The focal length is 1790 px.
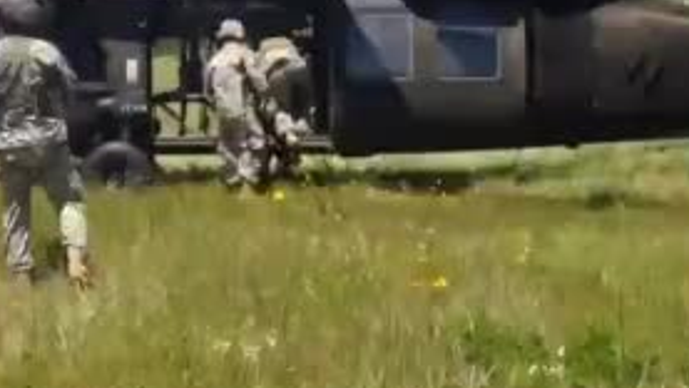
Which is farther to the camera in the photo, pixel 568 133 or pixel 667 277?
pixel 568 133

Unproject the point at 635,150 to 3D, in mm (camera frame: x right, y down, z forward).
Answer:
(3360, -504, 20703)

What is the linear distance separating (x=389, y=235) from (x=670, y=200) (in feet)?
13.3

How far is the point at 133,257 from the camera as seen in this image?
10123 millimetres

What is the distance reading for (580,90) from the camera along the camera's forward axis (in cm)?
1564

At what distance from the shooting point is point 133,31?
51.6 ft

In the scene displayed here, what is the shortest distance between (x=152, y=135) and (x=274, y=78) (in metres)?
1.33

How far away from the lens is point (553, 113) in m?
15.8

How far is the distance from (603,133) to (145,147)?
4.07m

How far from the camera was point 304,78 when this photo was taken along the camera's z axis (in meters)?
15.6

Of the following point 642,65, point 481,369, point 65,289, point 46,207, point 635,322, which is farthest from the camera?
point 642,65

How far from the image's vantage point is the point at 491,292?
8356 mm

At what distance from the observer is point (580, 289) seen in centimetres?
877

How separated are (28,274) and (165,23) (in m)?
6.25

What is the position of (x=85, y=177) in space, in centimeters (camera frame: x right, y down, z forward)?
(-224, -14, 1550)

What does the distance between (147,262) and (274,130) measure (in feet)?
17.2

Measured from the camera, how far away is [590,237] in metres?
11.6

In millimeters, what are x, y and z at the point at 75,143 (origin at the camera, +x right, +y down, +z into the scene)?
(-2362, -448, 15712)

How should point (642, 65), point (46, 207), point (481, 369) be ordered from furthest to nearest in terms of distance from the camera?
point (642, 65) → point (46, 207) → point (481, 369)

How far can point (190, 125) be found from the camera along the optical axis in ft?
53.6

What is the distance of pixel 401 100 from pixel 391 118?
0.18m

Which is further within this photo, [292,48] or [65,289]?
[292,48]
